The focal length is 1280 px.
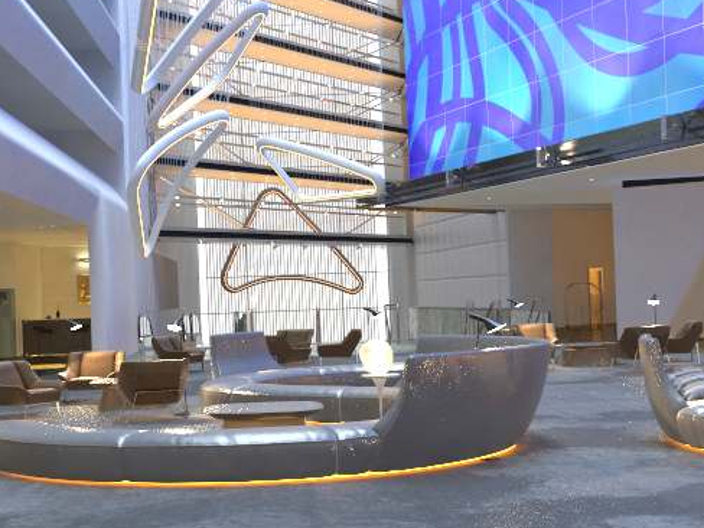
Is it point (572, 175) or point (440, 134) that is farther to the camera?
point (440, 134)

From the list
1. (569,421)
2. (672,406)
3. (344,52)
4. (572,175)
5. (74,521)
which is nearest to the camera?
(74,521)

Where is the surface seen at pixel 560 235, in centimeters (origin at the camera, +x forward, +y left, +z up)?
(4668, -744, 100)

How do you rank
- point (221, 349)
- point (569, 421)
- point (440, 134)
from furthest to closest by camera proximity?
point (440, 134)
point (221, 349)
point (569, 421)

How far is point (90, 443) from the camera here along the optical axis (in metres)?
10.4

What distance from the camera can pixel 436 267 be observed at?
56.1 metres

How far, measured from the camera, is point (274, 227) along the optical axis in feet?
165

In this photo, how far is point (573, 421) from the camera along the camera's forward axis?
1422 centimetres

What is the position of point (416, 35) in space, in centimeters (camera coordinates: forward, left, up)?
(4057, -199, 718)

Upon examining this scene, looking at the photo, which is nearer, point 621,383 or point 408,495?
point 408,495

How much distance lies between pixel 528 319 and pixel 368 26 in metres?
23.3

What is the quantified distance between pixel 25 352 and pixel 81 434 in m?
28.4

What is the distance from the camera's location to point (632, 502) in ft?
29.2

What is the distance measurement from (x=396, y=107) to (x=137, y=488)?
5028cm

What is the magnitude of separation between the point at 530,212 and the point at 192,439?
121ft

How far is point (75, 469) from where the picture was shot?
1042 cm

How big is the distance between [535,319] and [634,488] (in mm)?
32328

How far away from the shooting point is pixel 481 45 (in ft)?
120

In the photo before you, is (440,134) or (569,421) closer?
(569,421)

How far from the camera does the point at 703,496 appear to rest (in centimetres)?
905

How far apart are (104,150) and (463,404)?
95.7 ft

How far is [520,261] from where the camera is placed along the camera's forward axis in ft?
151

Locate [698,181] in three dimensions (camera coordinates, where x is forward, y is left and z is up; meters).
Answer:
(32.79, -8.64, 2.07)
